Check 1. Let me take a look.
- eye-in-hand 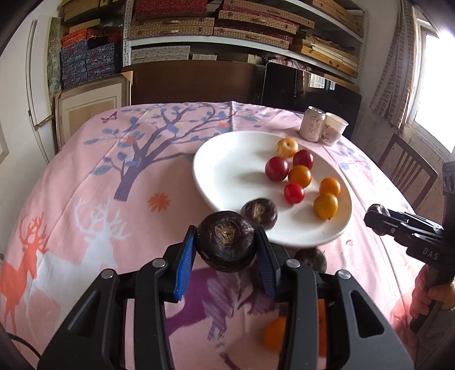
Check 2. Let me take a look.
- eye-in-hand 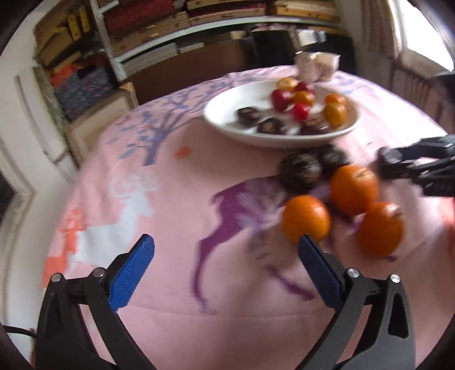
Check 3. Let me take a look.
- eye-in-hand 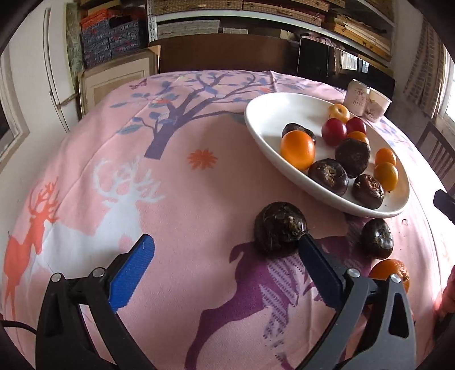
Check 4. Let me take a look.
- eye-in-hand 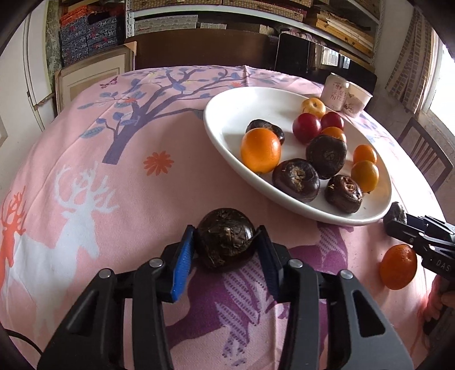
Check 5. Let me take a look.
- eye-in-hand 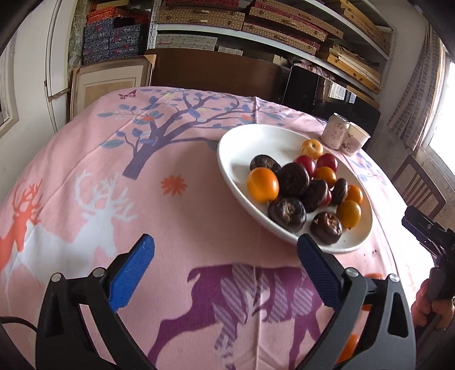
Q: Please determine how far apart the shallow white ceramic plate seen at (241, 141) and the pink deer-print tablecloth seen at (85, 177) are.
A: approx. 9.3 inches
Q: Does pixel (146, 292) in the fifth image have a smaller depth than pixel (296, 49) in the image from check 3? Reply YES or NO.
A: YES
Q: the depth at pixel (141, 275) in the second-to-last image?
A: approx. 2.6 inches
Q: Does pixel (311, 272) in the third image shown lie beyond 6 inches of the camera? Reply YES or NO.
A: NO
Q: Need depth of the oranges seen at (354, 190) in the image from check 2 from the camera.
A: approx. 4.5 inches
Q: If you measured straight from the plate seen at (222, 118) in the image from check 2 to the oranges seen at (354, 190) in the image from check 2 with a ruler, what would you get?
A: approx. 8.9 inches
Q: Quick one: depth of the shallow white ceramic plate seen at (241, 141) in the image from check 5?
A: approx. 10.5 inches
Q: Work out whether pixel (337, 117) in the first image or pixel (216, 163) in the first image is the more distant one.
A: pixel (337, 117) in the first image
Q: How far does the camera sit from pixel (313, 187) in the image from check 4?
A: approx. 5.1 inches
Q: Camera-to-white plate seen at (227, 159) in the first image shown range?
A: approx. 11.7 inches
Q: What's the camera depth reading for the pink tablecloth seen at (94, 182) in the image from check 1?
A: approx. 9.0 inches
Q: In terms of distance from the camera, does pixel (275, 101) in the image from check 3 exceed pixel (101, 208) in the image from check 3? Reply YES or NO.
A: YES
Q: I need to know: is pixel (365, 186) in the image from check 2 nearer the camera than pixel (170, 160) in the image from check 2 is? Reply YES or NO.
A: YES
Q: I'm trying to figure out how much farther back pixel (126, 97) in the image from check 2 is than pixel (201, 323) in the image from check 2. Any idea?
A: approx. 32.1 inches
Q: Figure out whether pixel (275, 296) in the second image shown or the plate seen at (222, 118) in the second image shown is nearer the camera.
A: pixel (275, 296) in the second image shown
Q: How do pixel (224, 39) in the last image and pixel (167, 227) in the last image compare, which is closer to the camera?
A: pixel (167, 227) in the last image
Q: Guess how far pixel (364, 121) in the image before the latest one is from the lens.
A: approx. 13.4 inches
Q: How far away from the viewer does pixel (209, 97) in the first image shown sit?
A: approx. 41.5 inches
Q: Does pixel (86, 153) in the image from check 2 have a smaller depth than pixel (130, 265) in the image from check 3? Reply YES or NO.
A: NO
